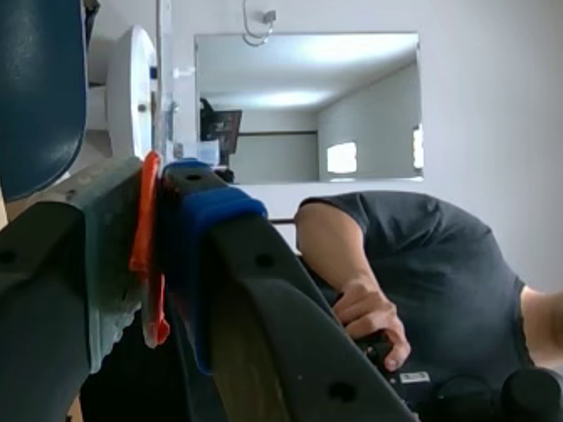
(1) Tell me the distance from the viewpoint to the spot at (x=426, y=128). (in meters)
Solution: About 2.748 m
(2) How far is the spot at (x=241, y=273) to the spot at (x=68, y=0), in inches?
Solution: About 21.3 in
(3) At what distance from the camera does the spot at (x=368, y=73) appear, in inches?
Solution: About 113.6 in
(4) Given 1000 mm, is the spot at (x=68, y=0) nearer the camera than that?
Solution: Yes
